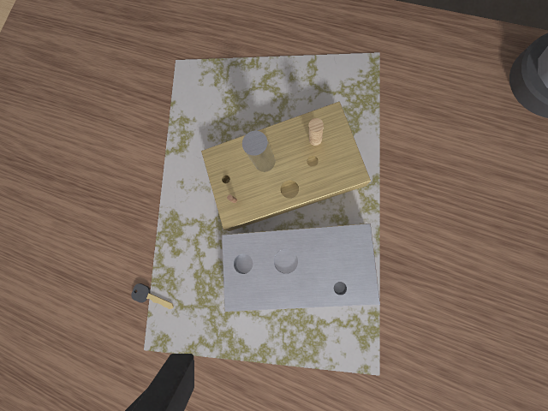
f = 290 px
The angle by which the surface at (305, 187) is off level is 0 deg.
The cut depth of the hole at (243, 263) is 1 cm.
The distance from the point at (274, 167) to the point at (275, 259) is 10 cm.
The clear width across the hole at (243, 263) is 2 cm.
